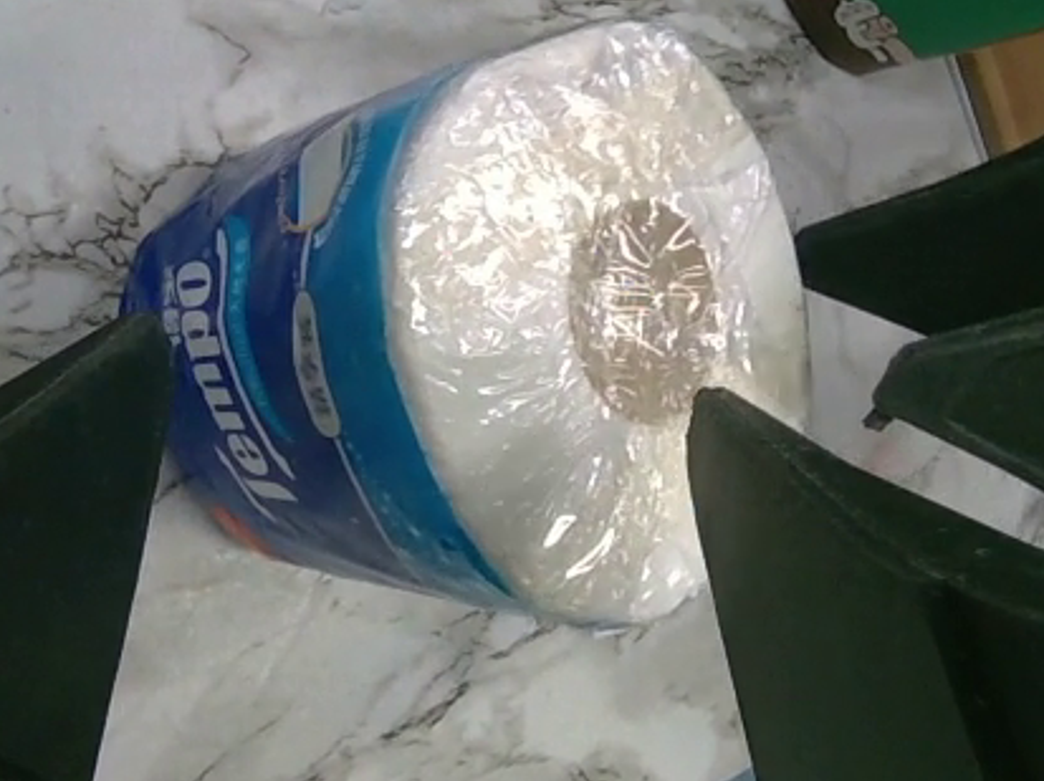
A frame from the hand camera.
The roll at (448,312) — real length?
Answer:
~13.2 centimetres
What's the grasp width for the roll at (448,312)?
Answer:
~9.0 centimetres
If I'm looking through this camera, how far away is the roll at (448,312)?
Answer:
~14.5 centimetres
